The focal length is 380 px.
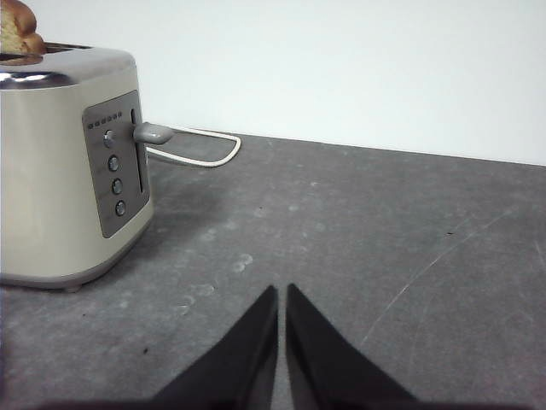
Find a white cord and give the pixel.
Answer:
[207,164]

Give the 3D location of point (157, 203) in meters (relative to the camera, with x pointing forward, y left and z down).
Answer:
(0.485, 0.154, 0.000)

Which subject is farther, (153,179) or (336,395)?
(153,179)

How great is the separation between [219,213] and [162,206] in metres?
0.07

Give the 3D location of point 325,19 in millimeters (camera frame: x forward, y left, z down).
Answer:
(643, -76, -307)

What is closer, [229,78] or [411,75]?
[411,75]

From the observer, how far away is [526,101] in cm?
64.3

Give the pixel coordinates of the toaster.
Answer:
(60, 172)

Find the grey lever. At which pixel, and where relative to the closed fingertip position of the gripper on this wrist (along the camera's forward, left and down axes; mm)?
(152, 134), offset (214, 113, -90)

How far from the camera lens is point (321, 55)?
670 mm

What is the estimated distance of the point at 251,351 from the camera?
0.08 m

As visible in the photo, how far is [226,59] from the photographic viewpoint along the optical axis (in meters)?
0.70

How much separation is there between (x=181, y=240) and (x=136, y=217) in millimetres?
59

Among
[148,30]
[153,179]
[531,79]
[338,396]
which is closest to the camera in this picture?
[338,396]

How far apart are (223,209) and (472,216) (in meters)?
0.32

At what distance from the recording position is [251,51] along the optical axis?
0.69 metres

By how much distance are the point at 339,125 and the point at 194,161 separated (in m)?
0.28

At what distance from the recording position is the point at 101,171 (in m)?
0.31

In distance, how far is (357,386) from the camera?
6.9 cm

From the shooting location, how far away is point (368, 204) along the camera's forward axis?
0.52m
